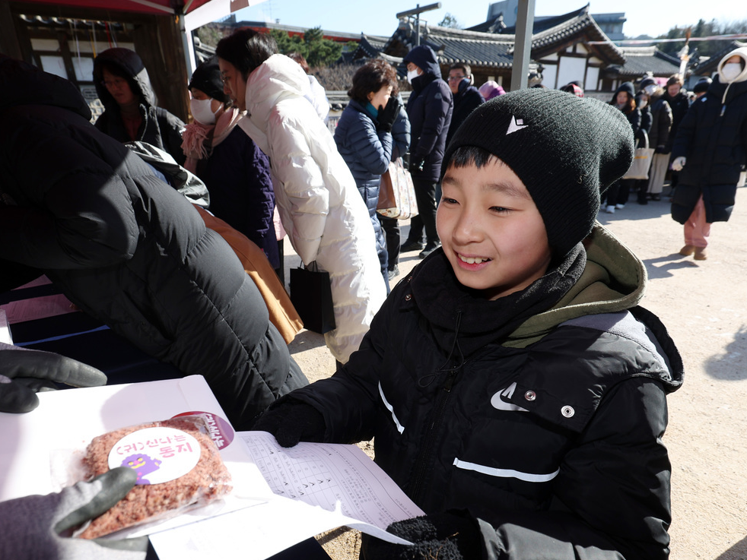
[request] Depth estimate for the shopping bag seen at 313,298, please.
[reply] Approximately 181 cm
